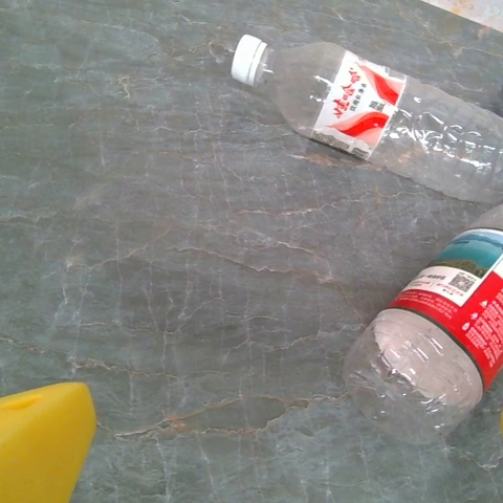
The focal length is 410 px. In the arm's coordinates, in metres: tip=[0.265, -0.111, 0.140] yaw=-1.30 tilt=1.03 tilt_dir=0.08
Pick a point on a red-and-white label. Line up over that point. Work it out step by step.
Red-and-white label: pixel (362, 100)
Spot straight below the gripper: (221, 456)
Offset right in the picture ≈ 0.068 m
Offset up in the picture ≈ 0.214 m
Picture right, in the arm's axes = (cos(yaw), sin(yaw)) = (cos(-1.30), sin(-1.30)) = (0.267, -0.964)
Picture up, in the arm's axes = (-sin(yaw), cos(yaw)) = (0.964, 0.267)
Move = offset right × picture right + offset up × picture up = 0.068 × (0.267, -0.964) + 0.214 × (0.964, 0.267) = (0.224, -0.008) m
Goal = tip + move = (0.265, -0.111) + (0.224, -0.008) = (0.489, -0.119) m
Length of the move = √(0.224² + (-0.008)²) = 0.224 m
Lined up before moving (within 0.02 m)? 0.224 ≥ 0.02, so no
